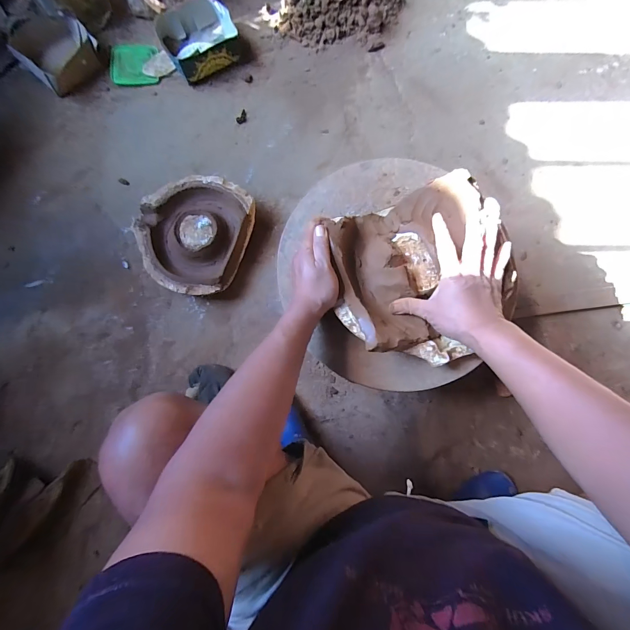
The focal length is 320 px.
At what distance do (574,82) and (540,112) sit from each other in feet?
0.592

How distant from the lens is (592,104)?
887 mm

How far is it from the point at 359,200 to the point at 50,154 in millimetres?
849

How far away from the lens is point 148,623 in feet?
0.598

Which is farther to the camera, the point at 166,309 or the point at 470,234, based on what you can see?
the point at 166,309

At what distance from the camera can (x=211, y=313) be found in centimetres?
80.3

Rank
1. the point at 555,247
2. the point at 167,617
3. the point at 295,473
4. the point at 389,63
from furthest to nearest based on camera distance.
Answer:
the point at 389,63 > the point at 555,247 > the point at 295,473 > the point at 167,617

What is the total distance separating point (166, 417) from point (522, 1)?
1.493m

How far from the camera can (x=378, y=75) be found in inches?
36.89

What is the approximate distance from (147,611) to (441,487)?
2.233 feet

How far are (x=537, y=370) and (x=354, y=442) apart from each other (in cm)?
49.7

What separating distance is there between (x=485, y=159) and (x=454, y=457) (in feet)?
2.612

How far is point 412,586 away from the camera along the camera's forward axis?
0.801 ft

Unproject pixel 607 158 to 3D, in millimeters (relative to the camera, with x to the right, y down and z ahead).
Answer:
(886, -476, 964)

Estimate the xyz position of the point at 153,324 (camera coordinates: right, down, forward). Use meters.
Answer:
(-0.401, 0.024, 0.790)

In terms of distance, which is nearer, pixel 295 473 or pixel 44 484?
pixel 295 473

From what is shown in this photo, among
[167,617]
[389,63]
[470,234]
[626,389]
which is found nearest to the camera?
[167,617]

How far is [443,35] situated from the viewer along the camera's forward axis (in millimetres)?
969

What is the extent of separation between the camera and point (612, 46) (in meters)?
0.998

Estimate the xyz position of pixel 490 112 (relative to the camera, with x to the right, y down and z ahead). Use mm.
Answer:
(509, -586, 922)

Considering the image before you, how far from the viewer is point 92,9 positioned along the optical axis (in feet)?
2.926

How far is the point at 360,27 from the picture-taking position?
944 mm

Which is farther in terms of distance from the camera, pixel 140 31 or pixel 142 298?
pixel 140 31
